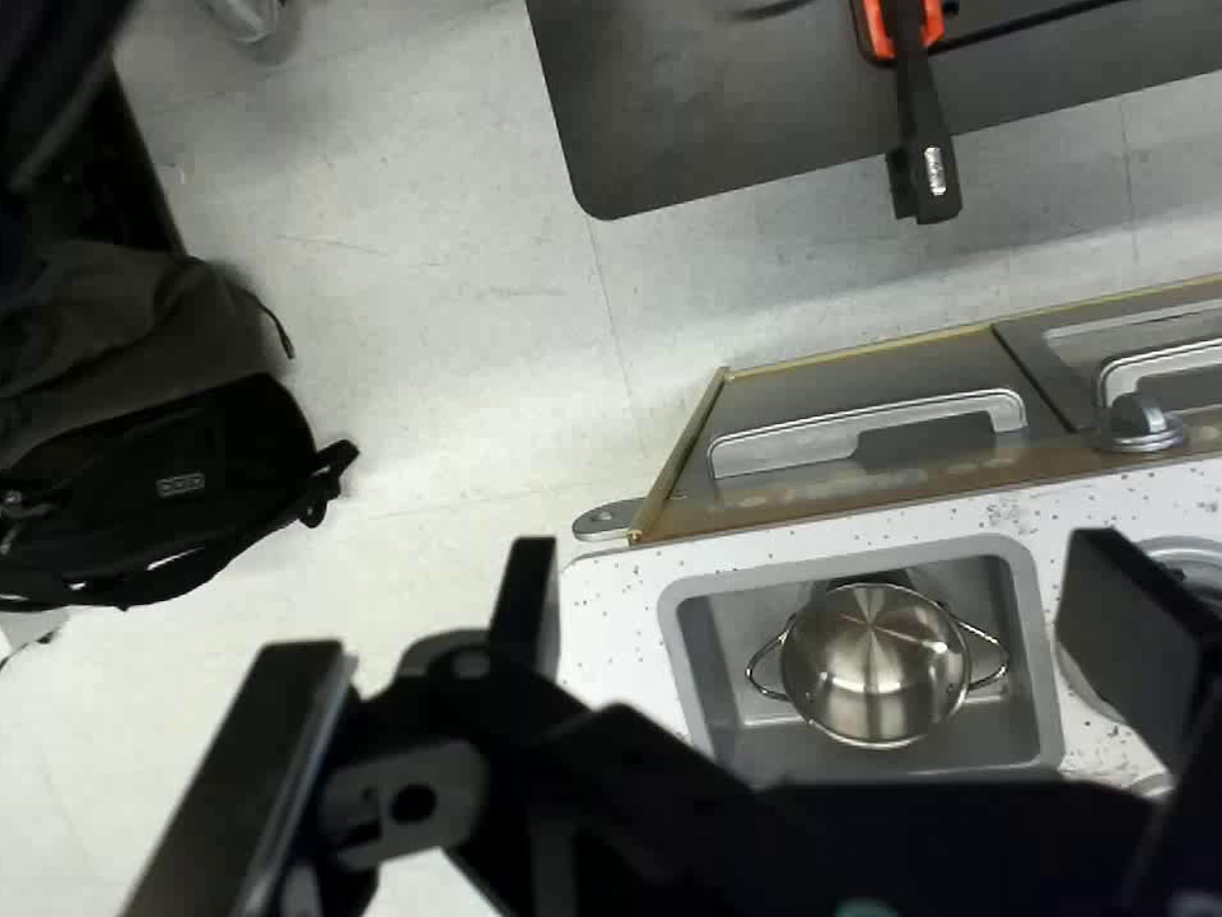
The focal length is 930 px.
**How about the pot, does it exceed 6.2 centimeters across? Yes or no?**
yes

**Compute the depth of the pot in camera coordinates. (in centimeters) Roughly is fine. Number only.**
71

